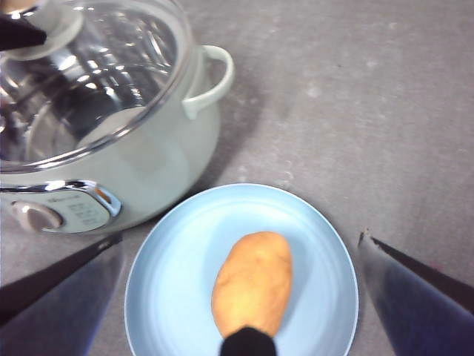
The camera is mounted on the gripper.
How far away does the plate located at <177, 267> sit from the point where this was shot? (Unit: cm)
32.5 centimetres
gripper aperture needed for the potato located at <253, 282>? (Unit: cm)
6.2 centimetres
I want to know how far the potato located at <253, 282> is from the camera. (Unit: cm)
25.5 centimetres
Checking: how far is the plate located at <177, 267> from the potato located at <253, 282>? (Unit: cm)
10.1 centimetres
